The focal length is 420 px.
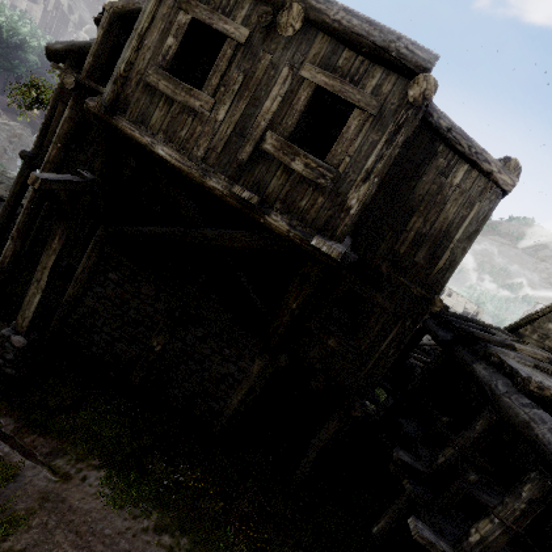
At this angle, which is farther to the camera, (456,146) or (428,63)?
(456,146)

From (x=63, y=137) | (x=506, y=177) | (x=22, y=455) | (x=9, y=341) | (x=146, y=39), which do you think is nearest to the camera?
(x=22, y=455)

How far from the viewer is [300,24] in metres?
6.78

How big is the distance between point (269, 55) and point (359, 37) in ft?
4.46

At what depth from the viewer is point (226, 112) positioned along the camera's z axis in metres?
7.08

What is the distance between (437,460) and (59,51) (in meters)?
14.6

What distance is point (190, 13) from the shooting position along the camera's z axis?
7.03m

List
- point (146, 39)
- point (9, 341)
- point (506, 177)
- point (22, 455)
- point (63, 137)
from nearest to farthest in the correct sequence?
point (22, 455)
point (146, 39)
point (9, 341)
point (506, 177)
point (63, 137)

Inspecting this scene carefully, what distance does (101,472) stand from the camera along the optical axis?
7.18m

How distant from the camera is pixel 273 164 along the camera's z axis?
707cm

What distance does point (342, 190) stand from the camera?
692 centimetres

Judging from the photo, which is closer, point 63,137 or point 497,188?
point 497,188

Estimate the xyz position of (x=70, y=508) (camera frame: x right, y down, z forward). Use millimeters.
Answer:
(-3309, 3719, 6121)

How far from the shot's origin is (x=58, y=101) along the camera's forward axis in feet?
41.2

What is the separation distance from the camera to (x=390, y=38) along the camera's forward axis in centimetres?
665

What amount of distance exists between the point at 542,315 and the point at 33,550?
1566 centimetres

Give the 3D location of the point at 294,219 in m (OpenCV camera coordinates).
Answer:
(0.25, -0.88, 6.96)

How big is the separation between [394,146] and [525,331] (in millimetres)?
11609

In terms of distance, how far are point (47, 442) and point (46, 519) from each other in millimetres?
1698

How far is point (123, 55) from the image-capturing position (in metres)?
7.25

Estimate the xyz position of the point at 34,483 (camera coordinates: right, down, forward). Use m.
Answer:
(-3.94, 3.37, 6.19)

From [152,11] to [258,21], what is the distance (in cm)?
184
